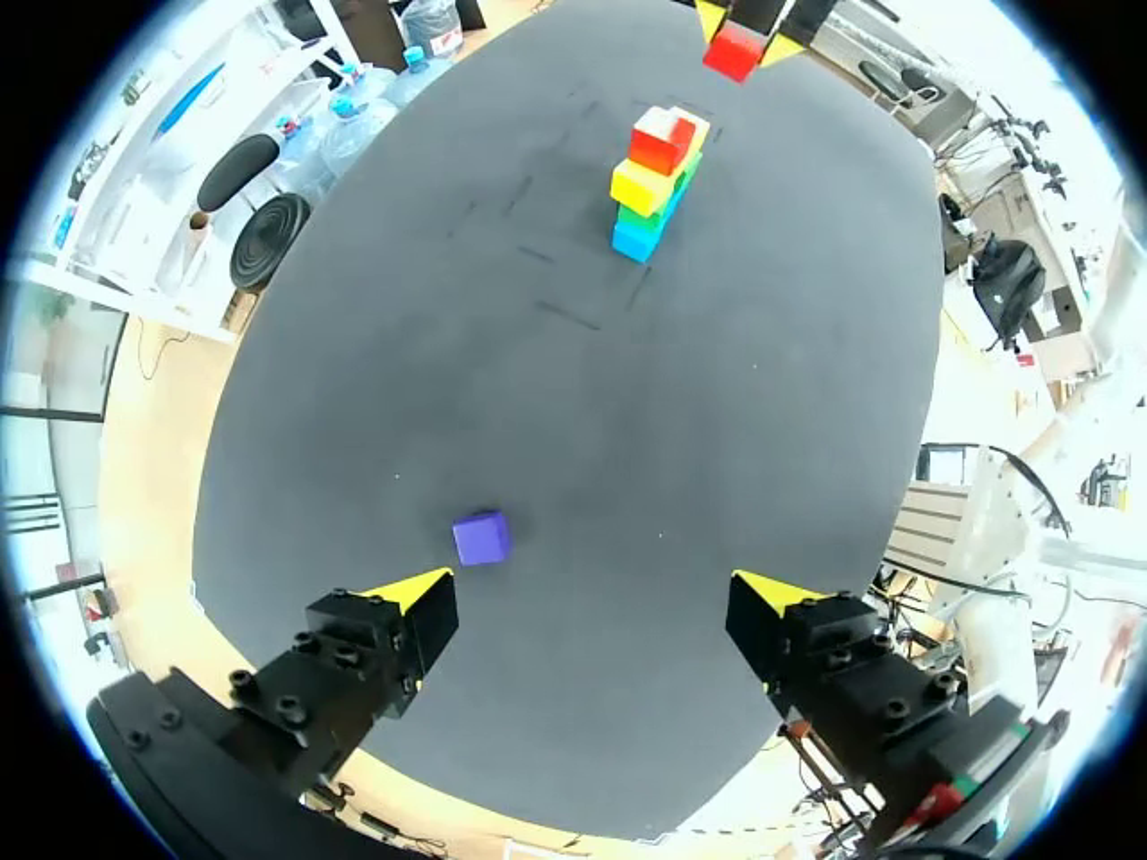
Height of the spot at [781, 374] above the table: 0.0 in.
